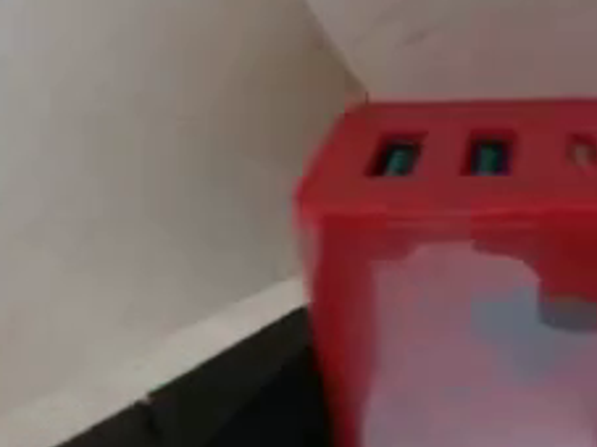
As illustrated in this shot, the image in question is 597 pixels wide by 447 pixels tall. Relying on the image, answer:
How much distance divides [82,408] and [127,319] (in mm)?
19

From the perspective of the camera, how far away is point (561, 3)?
0.088m

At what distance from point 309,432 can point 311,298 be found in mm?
15

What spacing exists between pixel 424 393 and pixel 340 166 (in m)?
0.024

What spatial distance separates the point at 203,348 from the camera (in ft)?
0.409

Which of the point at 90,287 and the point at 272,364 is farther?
the point at 90,287

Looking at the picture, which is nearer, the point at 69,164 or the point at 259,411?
the point at 259,411

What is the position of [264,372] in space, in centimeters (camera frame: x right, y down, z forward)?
(-0.3, 1.4, 8.4)

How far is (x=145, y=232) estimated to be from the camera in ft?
0.387

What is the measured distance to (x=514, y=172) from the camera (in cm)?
8.0

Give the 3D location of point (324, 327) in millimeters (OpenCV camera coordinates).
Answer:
(3, 10, 85)

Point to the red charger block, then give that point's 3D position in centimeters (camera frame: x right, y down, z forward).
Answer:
(537,358), at (2.3, 1.3, 7.9)

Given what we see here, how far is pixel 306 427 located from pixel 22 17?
0.190ft

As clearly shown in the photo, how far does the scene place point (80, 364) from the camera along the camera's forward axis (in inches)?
5.21

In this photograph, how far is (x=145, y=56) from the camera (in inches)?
4.16

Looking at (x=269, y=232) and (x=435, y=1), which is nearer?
(x=435, y=1)

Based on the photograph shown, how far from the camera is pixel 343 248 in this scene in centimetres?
8.0

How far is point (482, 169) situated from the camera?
8.4 cm
